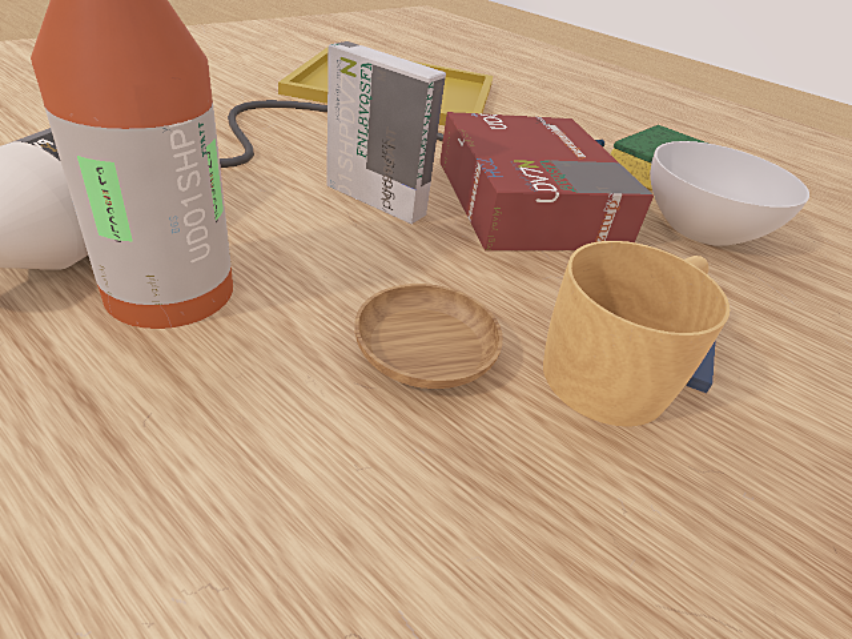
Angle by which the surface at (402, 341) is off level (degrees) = 0
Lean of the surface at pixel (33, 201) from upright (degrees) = 32
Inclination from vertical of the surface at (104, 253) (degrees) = 0
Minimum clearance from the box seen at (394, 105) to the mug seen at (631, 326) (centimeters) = 13.5
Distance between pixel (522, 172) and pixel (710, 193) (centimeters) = 12.6
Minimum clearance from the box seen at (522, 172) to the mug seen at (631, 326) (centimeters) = 7.9
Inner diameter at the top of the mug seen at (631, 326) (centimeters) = 6.9
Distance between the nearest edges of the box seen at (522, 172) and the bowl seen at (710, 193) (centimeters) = 2.5
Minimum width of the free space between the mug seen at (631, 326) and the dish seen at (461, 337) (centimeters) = 2.2
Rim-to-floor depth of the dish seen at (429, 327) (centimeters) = 1.1
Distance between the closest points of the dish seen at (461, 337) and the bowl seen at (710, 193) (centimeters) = 18.8
